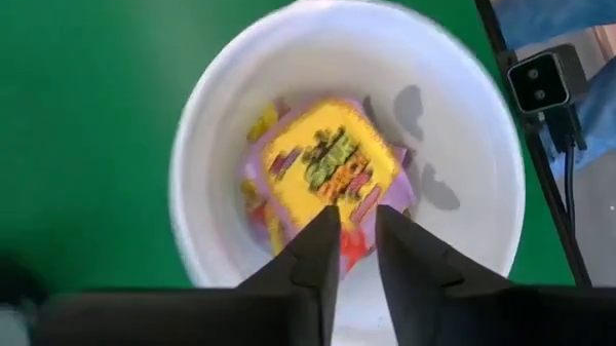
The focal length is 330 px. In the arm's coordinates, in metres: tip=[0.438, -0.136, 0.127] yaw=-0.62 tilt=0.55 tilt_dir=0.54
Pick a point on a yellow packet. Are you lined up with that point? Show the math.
Yellow packet: pixel (329, 166)
Spot straight below the gripper: (300, 218)
Error right in the image ≈ 0.004 m
Error up in the image ≈ 0.027 m
Image right, in the arm's axes = (cos(yaw), sin(yaw)) = (cos(-0.62), sin(-0.62)) = (0.814, -0.581)
Image up, in the arm's axes = (-sin(yaw), cos(yaw)) = (0.581, 0.814)
Move = error right · image right + error up · image up = 0.004 · (0.814, -0.581) + 0.027 · (0.581, 0.814) = (0.019, 0.020) m
Target = tip + move = (0.438, -0.136) + (0.019, 0.020) = (0.457, -0.116) m
Distance to move = √(0.019² + 0.020²) = 0.028 m
Lined up (within 0.02 m)? 0.028 ≥ 0.02, so no
